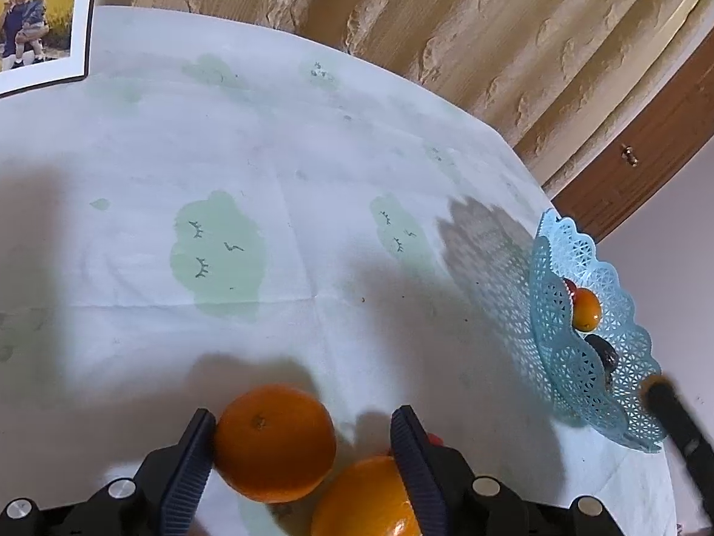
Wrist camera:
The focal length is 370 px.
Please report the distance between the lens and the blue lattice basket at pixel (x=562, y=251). approximately 29 centimetres
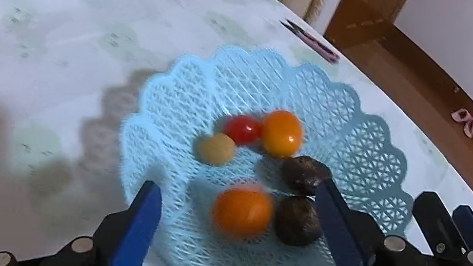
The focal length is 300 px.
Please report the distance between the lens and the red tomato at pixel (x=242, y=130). approximately 24 centimetres
